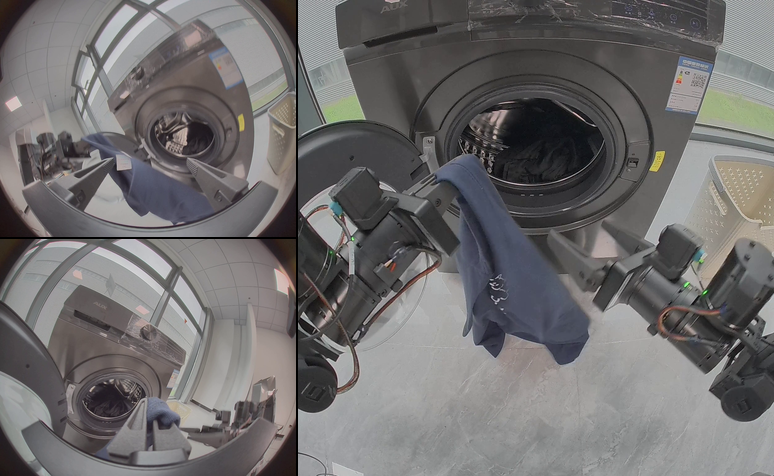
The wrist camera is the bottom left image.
Is the camera more than 1 ft away from the spot at pixel (99, 365)? True or false?
false
Which is at less depth: the spot at pixel (143, 375) or the spot at pixel (219, 361)?
the spot at pixel (143, 375)
How far away does the spot at pixel (196, 321) sit from the point where this was shot?
6.3 ft
